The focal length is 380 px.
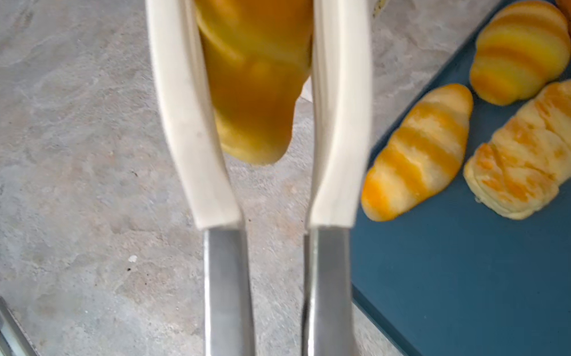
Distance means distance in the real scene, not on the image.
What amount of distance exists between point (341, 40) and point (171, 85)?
0.111ft

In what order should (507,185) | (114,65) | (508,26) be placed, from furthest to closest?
(114,65)
(508,26)
(507,185)

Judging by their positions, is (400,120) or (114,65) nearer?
(400,120)

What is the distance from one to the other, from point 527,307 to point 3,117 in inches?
23.23

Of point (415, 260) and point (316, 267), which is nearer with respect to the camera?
point (316, 267)

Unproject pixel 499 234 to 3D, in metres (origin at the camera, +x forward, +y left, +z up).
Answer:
(0.326, -0.176, -0.044)

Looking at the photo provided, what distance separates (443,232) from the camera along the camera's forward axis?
33.5 centimetres

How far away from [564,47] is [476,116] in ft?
0.262

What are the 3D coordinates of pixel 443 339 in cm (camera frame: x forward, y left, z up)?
(31.6, -12.6, -12.1)

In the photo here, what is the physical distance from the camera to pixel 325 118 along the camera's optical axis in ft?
0.261

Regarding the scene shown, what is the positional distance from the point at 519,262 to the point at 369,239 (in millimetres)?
118

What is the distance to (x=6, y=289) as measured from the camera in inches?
16.15

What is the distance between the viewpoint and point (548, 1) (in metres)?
0.359

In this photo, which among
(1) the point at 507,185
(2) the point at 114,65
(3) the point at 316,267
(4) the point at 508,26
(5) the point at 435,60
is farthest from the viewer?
(2) the point at 114,65

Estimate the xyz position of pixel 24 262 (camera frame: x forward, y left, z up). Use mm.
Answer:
(413, 285, -86)

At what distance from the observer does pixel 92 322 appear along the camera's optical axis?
38.2cm

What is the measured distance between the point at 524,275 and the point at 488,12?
231mm

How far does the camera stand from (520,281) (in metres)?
0.314

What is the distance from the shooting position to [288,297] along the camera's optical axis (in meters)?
0.350

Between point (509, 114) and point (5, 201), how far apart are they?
53.7 centimetres

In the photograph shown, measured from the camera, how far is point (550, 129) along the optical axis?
11.75 inches

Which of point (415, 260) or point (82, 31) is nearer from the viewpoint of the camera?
point (415, 260)

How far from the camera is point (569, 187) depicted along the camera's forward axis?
0.323 meters
